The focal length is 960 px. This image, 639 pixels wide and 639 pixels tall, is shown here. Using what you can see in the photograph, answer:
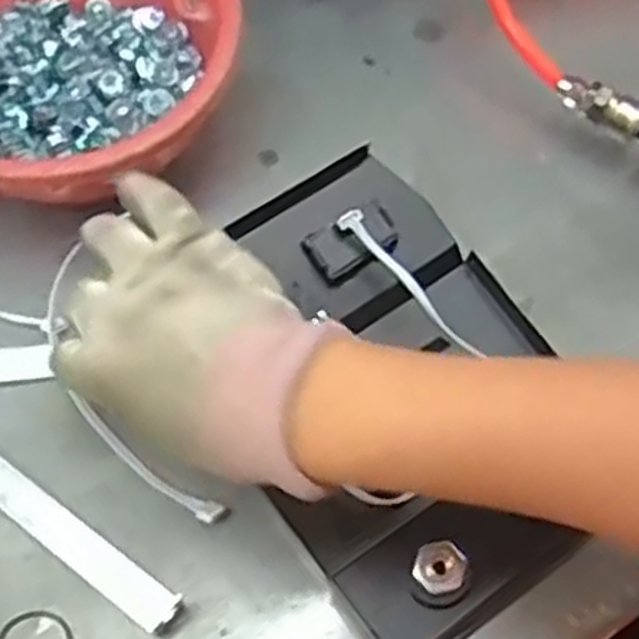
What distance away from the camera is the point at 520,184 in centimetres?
53.5

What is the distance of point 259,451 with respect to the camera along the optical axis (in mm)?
338

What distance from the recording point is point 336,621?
1.356 feet

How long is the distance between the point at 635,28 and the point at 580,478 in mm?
382

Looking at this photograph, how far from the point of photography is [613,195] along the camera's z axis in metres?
0.519

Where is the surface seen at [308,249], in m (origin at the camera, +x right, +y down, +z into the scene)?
(-0.004, -0.032, 0.462)

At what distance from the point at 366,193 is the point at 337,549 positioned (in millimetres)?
171

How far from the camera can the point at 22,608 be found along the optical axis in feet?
1.380

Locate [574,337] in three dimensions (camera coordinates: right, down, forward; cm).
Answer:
(12.9, 0.9, 47.2)

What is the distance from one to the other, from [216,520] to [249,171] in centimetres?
19.6

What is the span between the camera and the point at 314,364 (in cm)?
33.7

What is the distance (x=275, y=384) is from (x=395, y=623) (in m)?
0.134

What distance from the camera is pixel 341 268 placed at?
0.461 m

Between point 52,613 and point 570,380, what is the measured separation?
0.248m

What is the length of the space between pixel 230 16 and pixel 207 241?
0.153 m

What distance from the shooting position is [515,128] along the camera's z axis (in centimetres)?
55.4

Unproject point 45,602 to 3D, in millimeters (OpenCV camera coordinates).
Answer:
(-119, 125, 421)

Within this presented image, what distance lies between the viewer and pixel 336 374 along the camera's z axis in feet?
1.096
